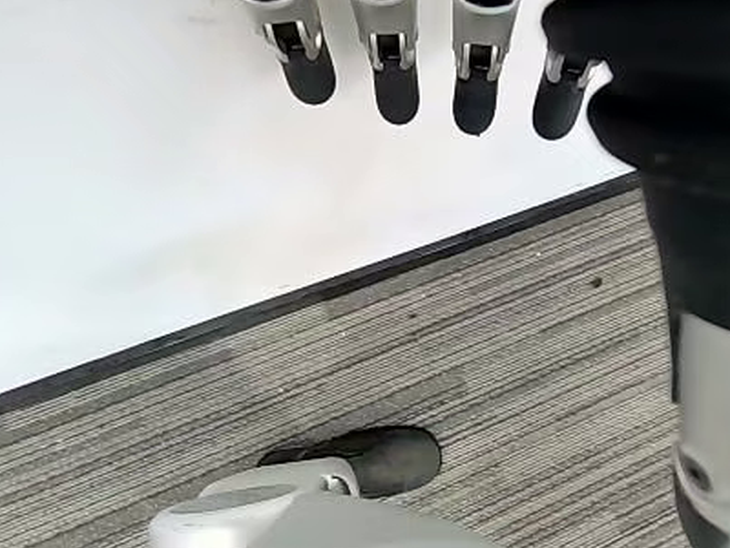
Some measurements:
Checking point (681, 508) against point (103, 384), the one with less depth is point (681, 508).
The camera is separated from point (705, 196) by 0.058 m.
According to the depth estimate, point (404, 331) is 0.586 m from the camera.
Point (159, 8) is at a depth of 0.221 m.
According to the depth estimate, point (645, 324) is 0.592 m from the camera.
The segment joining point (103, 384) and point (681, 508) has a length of 0.578 m.
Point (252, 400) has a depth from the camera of 0.581 m.
